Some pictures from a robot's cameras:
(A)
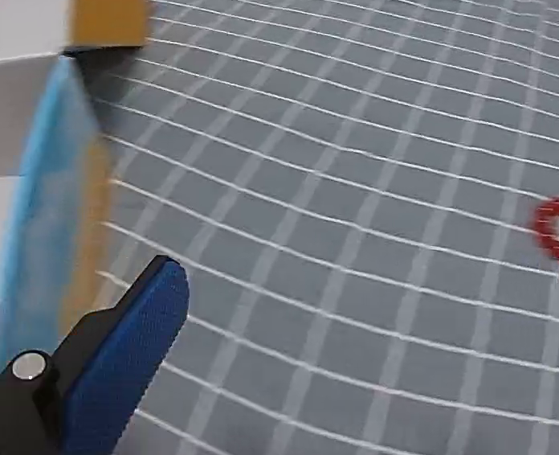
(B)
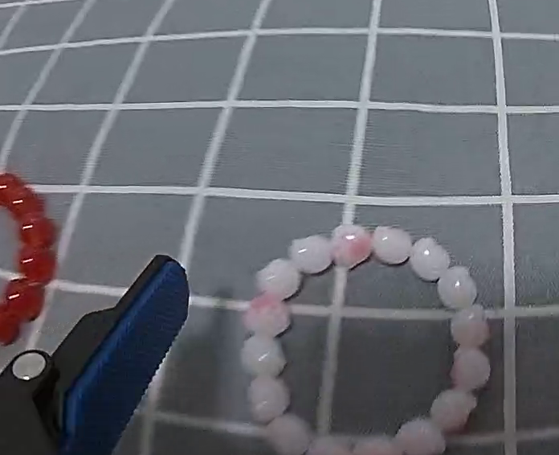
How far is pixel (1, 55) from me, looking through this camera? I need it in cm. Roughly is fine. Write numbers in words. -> Twenty-two centimetres
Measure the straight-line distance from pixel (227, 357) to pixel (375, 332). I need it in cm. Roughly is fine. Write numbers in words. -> Four centimetres
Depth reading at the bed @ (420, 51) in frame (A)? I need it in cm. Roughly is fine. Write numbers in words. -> Forty-eight centimetres
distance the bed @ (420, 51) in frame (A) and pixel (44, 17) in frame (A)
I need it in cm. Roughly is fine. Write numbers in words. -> Forty-three centimetres
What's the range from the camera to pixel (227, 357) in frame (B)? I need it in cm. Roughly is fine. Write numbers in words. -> Fourteen centimetres
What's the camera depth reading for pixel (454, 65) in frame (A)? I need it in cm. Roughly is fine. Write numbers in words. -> Forty-six centimetres
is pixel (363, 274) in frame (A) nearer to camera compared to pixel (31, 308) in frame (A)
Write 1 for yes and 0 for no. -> 0
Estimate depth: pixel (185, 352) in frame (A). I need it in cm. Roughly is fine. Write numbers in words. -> Thirty-one centimetres
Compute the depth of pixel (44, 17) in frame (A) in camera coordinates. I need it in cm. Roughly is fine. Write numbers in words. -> Fifty centimetres
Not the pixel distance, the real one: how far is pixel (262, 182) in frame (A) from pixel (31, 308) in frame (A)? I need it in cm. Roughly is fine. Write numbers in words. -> Twenty-one centimetres
